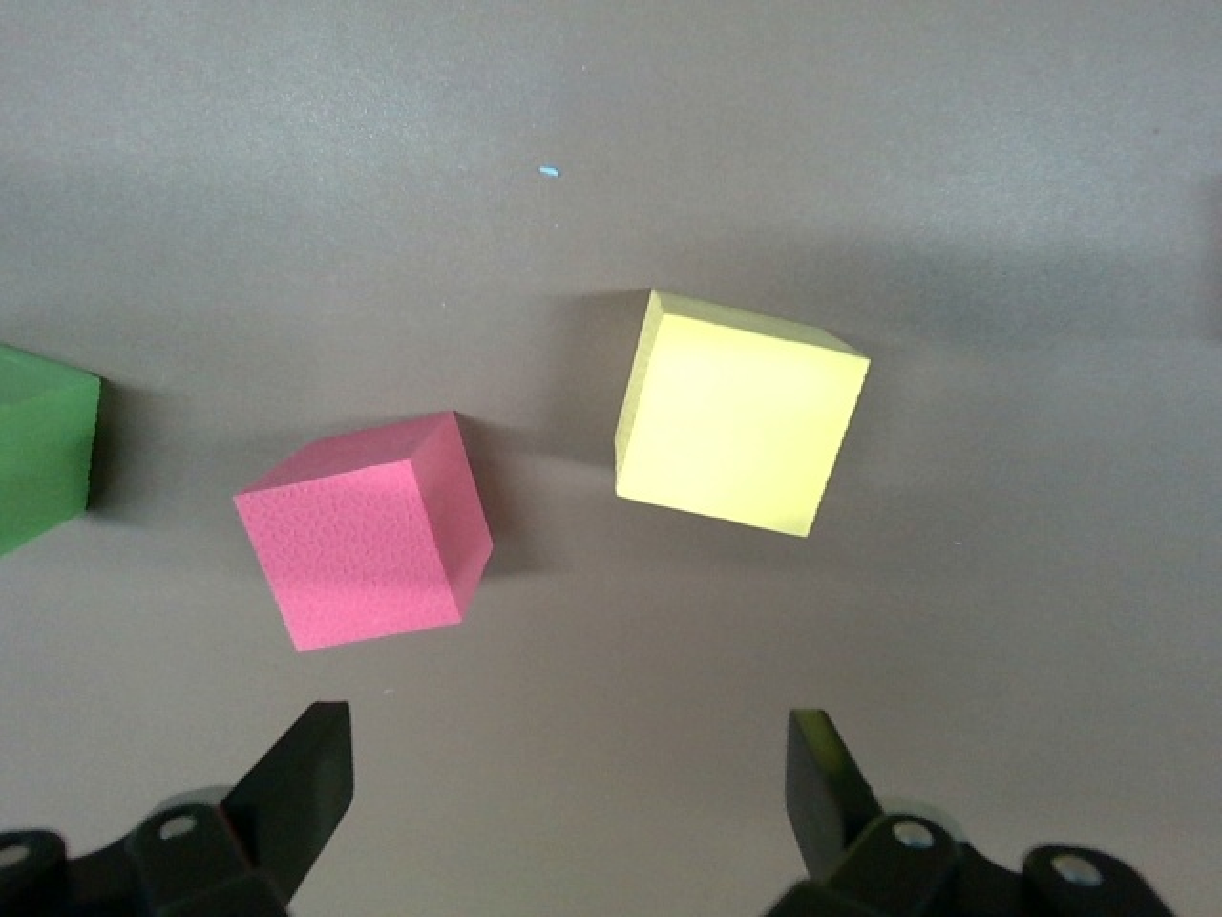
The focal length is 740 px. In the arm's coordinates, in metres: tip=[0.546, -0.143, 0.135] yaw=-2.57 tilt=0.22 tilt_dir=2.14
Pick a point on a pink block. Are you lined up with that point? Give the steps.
Pink block: pixel (367, 530)
Going straight down, the gripper lands at: (590, 513)
Gap right in the picture ≈ -0.070 m
Gap up in the picture ≈ 0.019 m, ignoring height (the point only appears below the landing spot because of the viewpoint)
Picture right, in the arm's axes = (cos(yaw), sin(yaw)) = (cos(-2.57), sin(-2.57)) = (-0.841, -0.541)
Picture up, in the arm's axes = (-sin(yaw), cos(yaw)) = (0.541, -0.841)
Move = gap right * picture right + gap up * picture up = -0.070 * (-0.841, -0.541) + 0.019 * (0.541, -0.841) = (0.069, 0.022) m
Target = tip + move = (0.546, -0.143) + (0.069, 0.022) = (0.615, -0.121) m
Length of the move = sqrt(0.069^2 + 0.022^2) = 0.072 m
Lined up (within 0.02 m)? 0.072 >= 0.02, so no
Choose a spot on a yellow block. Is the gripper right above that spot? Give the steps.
Yellow block: pixel (739, 400)
Going straight down, the gripper lands at: (590, 513)
Gap right in the picture ≈ 0.048 m
Gap up in the picture ≈ 0.060 m
Picture right, in the arm's axes = (cos(yaw), sin(yaw)) = (cos(-2.57), sin(-2.57)) = (-0.841, -0.541)
Picture up, in the arm's axes = (-sin(yaw), cos(yaw)) = (0.541, -0.841)
Move = gap right * picture right + gap up * picture up = 0.048 * (-0.841, -0.541) + 0.060 * (0.541, -0.841) = (-0.008, -0.076) m
Target = tip + move = (0.546, -0.143) + (-0.008, -0.076) = (0.538, -0.219) m
Length of the move = sqrt((-0.008)^2 + (-0.076)^2) = 0.076 m
Lined up (within 0.02 m)? 0.076 >= 0.02, so no
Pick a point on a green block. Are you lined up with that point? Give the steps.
Green block: pixel (48, 400)
Going straight down, the gripper lands at: (590, 513)
Gap right in the picture ≈ -0.188 m
Gap up in the picture ≈ 0.057 m
Picture right, in the arm's axes = (cos(yaw), sin(yaw)) = (cos(-2.57), sin(-2.57)) = (-0.841, -0.541)
Picture up, in the arm's axes = (-sin(yaw), cos(yaw)) = (0.541, -0.841)
Move = gap right * picture right + gap up * picture up = -0.188 * (-0.841, -0.541) + 0.057 * (0.541, -0.841) = (0.189, 0.054) m
Target = tip + move = (0.546, -0.143) + (0.189, 0.054) = (0.735, -0.089) m
Length of the move = sqrt(0.189^2 + 0.054^2) = 0.197 m
Lined up (within 0.02 m)? 0.197 >= 0.02, so no
